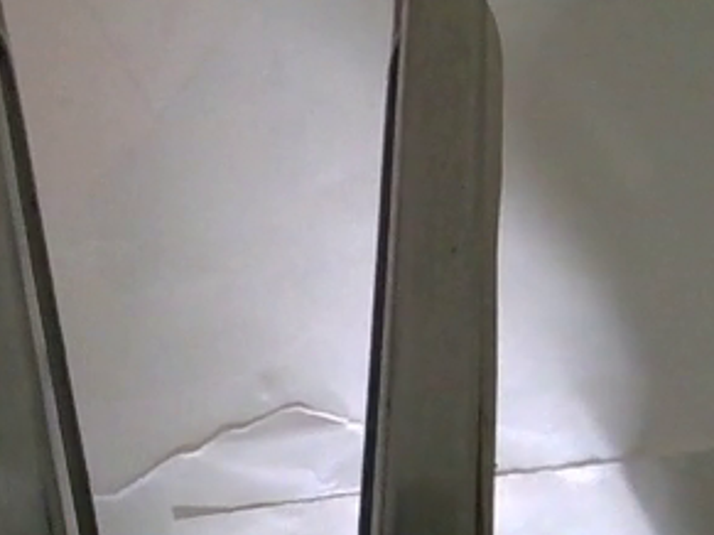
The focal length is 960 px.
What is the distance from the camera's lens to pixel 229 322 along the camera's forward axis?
0.708ft

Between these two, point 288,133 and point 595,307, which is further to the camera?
point 288,133

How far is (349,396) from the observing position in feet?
0.67

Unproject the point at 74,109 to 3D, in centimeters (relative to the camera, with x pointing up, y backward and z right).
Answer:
(3.8, -22.3, -6.7)

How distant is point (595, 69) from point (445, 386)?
0.10 meters

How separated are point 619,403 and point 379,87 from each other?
0.234 feet

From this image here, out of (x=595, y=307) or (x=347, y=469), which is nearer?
(x=595, y=307)

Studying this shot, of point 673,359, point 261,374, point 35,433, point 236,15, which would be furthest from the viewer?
point 261,374

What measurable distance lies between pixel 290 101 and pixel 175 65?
3.0 cm

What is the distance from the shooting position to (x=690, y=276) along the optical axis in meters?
0.16

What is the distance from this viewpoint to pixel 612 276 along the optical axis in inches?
6.70

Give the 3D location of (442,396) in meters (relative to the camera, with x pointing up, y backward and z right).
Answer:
(-0.011, -0.083, 0.007)

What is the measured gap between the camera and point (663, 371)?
170 mm

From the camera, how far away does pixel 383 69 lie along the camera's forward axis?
18.1 cm

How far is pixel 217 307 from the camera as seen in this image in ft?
0.71

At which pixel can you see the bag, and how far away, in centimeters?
(199,57), 20.1 centimeters

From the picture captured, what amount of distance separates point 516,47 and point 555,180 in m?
0.02

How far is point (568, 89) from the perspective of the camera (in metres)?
0.17
